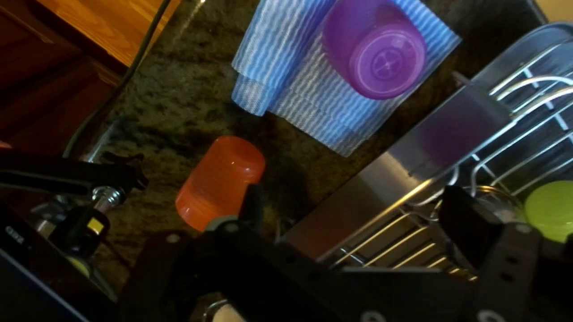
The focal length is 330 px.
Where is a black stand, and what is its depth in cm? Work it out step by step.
Pixel: (54, 171)
Edge pixels: (69, 194), (74, 160)
Apparent size = sqrt((74 - 69)^2 + (194 - 160)^2) = 34 px
Actual size: about 2.7 cm
Distance = focal length * actual size / apparent size = 330 * 2.7 / 34 = 26.2 cm
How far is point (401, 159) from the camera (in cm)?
28.8
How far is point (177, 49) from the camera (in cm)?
31.4
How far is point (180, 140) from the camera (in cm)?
36.9
